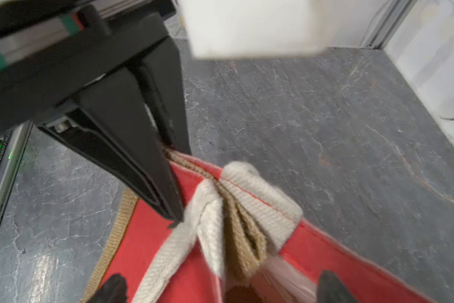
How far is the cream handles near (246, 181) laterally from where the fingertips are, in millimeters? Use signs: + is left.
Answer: -12
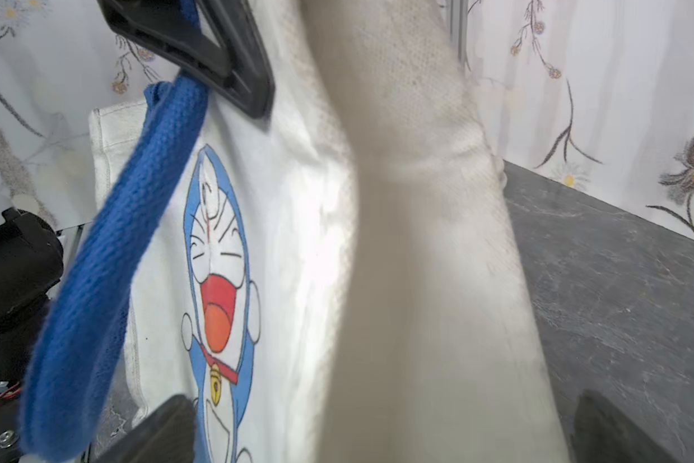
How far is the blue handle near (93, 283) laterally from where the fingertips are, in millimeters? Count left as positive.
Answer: 84
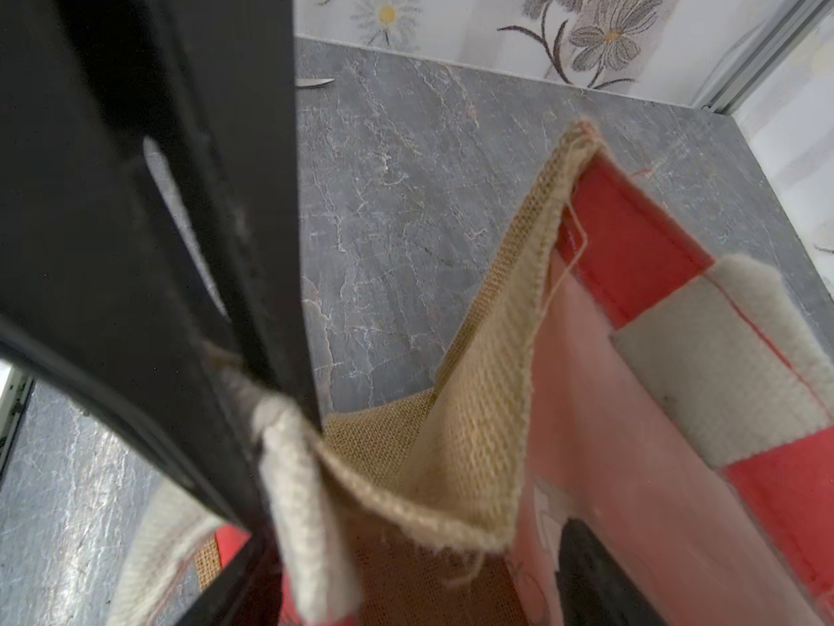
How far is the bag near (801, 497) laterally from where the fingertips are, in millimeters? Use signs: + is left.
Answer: -84
